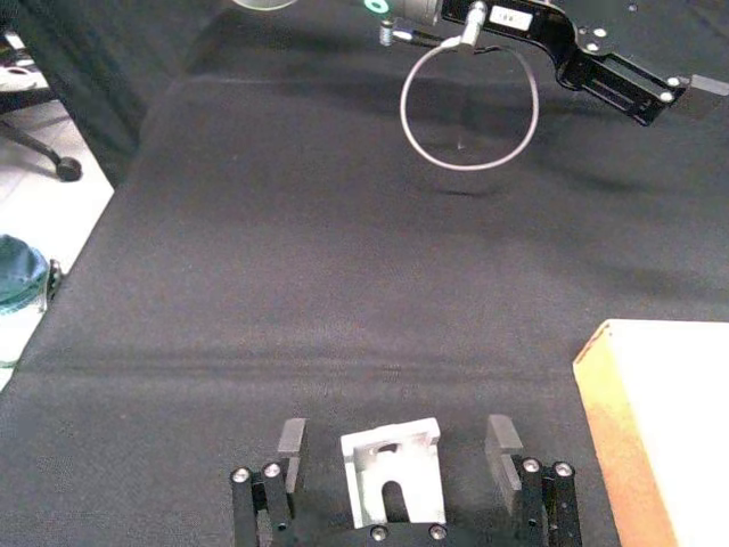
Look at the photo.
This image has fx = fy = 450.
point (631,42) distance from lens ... 0.216 m.
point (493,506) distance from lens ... 0.183 m.
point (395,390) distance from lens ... 0.213 m.
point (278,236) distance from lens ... 0.271 m.
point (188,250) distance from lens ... 0.263 m.
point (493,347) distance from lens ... 0.228 m.
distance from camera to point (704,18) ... 0.485 m.
